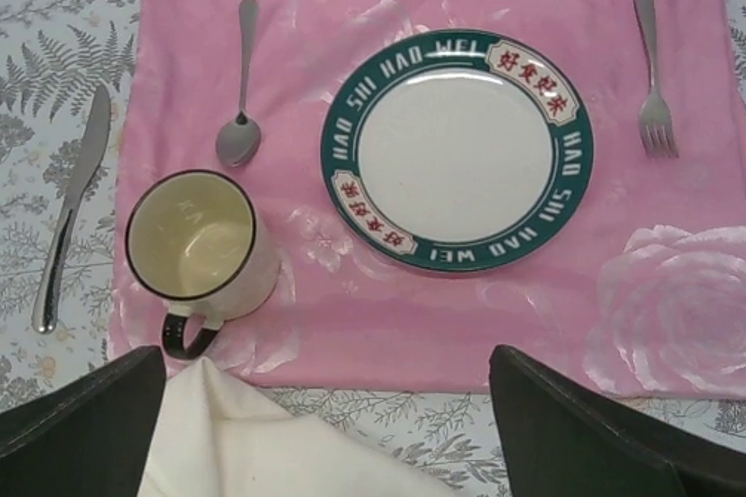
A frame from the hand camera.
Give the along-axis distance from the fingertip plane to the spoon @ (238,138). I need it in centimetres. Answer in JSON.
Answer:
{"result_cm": 32}
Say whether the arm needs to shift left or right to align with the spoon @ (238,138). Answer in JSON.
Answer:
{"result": "left"}
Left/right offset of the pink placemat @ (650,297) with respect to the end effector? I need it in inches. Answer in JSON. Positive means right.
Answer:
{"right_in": 9}
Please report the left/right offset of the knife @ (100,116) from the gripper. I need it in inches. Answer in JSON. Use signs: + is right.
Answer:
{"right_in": -8}
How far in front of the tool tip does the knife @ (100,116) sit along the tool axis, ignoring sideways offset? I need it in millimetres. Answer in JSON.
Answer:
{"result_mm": 362}
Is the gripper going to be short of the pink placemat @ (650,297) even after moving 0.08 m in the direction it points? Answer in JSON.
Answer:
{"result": true}
